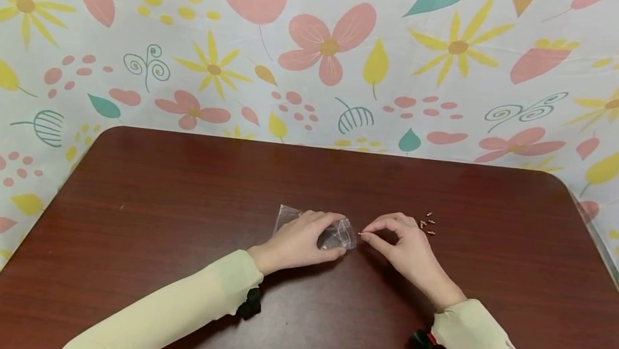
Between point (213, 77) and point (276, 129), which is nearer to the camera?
point (213, 77)

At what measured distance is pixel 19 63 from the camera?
465 millimetres

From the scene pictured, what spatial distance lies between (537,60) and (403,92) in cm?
17.4

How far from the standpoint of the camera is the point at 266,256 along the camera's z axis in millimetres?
456

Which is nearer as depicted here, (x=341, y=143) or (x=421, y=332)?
(x=421, y=332)

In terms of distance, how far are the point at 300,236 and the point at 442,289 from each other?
205mm

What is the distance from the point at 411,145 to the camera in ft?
2.21

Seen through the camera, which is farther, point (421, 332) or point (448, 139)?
point (448, 139)

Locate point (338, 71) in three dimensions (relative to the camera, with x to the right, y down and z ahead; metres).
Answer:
(0.045, -0.181, 0.512)

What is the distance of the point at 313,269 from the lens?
540mm

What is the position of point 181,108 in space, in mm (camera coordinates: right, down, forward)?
(-260, -149, 637)

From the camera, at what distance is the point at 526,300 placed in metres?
0.54

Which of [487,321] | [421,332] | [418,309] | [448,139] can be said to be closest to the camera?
[487,321]

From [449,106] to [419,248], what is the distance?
10.38 inches

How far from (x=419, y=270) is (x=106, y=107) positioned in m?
0.68

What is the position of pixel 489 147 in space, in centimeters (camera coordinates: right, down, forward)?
(34.8, -6.0, 65.4)

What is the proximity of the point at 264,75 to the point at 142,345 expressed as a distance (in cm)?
44.1

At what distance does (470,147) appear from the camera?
657mm

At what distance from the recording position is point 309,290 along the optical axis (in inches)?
20.47

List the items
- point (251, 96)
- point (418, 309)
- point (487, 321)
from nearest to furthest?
point (487, 321) < point (418, 309) < point (251, 96)

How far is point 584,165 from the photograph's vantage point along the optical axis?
0.68 m

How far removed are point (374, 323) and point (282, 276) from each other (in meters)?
0.16

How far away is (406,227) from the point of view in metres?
0.49
